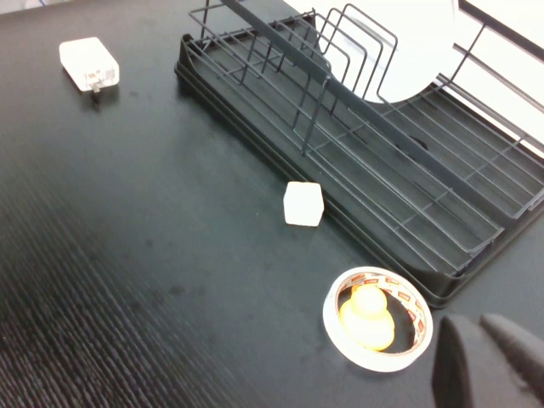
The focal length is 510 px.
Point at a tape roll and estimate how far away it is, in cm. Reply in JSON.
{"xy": [388, 280], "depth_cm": 49.5}
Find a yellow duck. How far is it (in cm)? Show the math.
Pixel: (365, 316)
Endpoints: (356, 286), (376, 350)
Apparent size = sqrt((376 - 356)**2 + (350 - 286)**2) = 67 px
Real size ~ 5.6 cm
Depth = focal length * real size / apparent size = 510 * 5.6 / 67 = 42.6 cm
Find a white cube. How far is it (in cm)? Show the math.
Pixel: (303, 199)
Endpoints: (303, 182), (303, 225)
Apparent size = 225 - 182 = 43 px
Real size ~ 4.5 cm
Depth = focal length * real size / apparent size = 510 * 4.5 / 43 = 53.4 cm
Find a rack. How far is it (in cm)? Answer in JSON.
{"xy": [427, 184], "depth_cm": 60.5}
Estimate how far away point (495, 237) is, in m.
0.462
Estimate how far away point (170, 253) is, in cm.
47.6
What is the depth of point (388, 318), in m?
0.456
